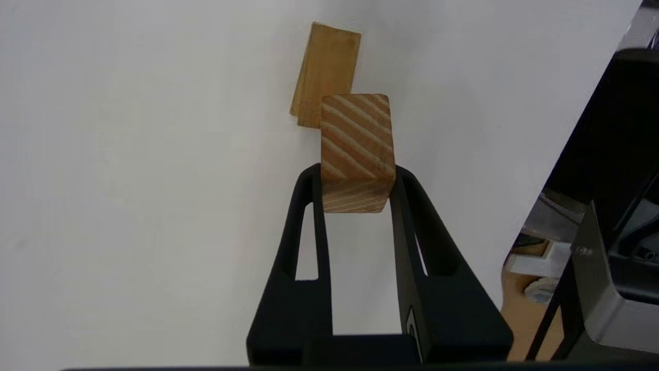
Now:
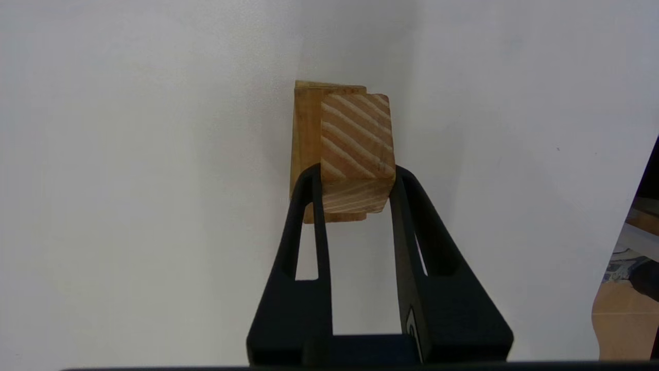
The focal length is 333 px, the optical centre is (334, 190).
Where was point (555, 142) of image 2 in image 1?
[498, 121]
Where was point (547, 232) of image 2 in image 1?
[480, 192]
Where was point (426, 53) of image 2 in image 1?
[416, 28]
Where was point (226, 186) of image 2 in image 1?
[247, 94]
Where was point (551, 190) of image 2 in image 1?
[488, 158]
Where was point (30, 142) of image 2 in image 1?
[106, 21]
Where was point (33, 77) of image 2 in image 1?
out of view
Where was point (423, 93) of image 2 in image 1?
[409, 58]
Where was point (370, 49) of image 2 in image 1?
[377, 14]
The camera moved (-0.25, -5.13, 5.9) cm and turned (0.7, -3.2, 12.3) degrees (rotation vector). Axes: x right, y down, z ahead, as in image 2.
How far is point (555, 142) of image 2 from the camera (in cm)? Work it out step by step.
In image 1: (498, 121)
Lens distortion: small
Corrected for the turn = (498, 121) rotated by (-0.7, 3.2, -12.3) degrees = (502, 87)
Parallax in y = 87 − 142 = -55 px
Pixels from centre = 87 − 190 = -103 px
Depth = (focal length × move down − pixels from centre × move ahead) / parallax = (333 × (-5.13) − (-103) × 5.9) / (-55) = (-1708.29 − (-607.7)) / (-55) = -1100.59 / (-55) = 20.0 cm
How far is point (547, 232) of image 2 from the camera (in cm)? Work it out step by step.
In image 1: (480, 192)
Lens distortion: small
Corrected for the turn = (480, 192) rotated by (-0.7, 3.2, -12.3) degrees = (500, 162)
Parallax in y = 162 − 232 = -70 px
Pixels from centre = 162 − 190 = -28 px
Depth = (focal length × move down − pixels from centre × move ahead) / parallax = (333 × (-5.13) − (-28) × 5.9) / (-70) = (-1708.29 − (-165.2)) / (-70) = -1543.09 / (-70) = 22.0 cm
